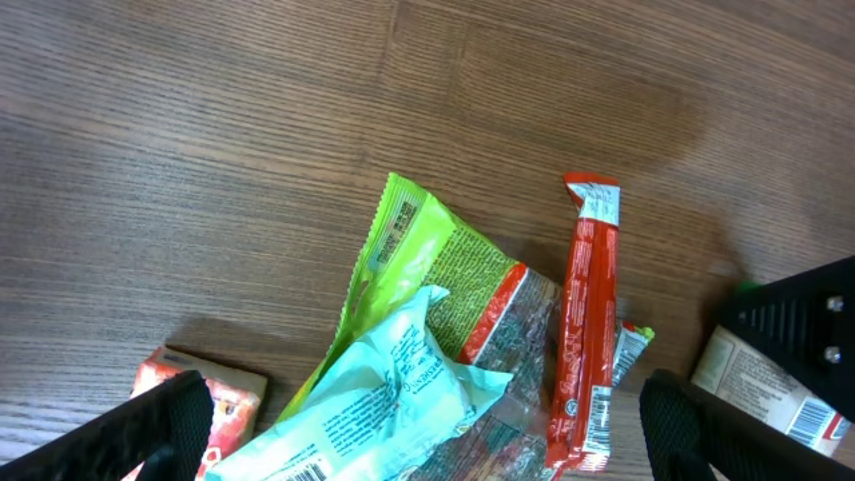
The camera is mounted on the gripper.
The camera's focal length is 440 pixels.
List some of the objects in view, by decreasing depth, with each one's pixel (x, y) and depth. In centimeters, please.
green plastic food bag: [497, 314]; 22.0 cm
red snack stick wrapper: [577, 437]; 20.6 cm
light blue plastic packet: [392, 397]; 17.9 cm

